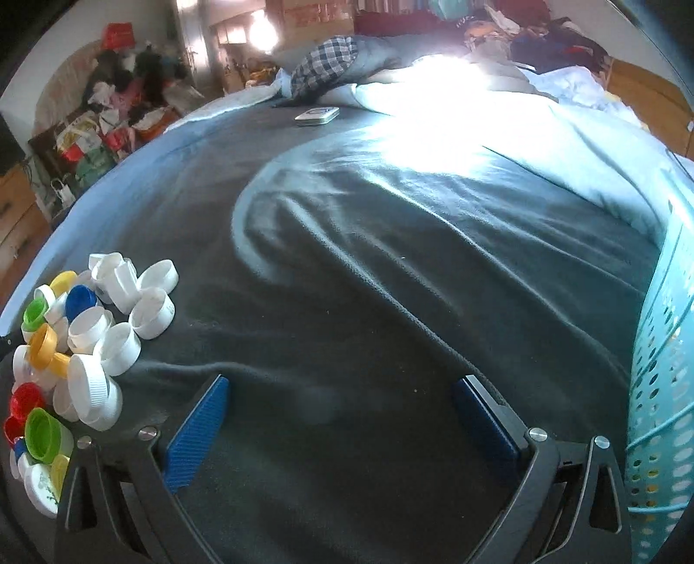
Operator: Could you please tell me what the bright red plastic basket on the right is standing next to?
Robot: The basket is teal, not red; it's by the dark sheet.
Operator: Distance, the spot at <456, 96> to the grey-blue blanket at <369, 269>?
Robot: 45.4 cm
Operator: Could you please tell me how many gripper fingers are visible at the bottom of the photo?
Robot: Two
Operator: Give me the depth of pixel <285, 415>.
Robot: 9.6 cm
Operator: Please determine whether the spot at <456, 96> is closer to the camera than the grey-blue blanket at <369, 269>.
Robot: no
Operator: Of the two, pixel <559, 300> and pixel <532, 203>, which is closest to the camera?
Robot: pixel <559, 300>
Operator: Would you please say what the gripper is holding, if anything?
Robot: The gripper isn't holding anything.
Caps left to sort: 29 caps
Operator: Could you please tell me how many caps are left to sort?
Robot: 29 caps
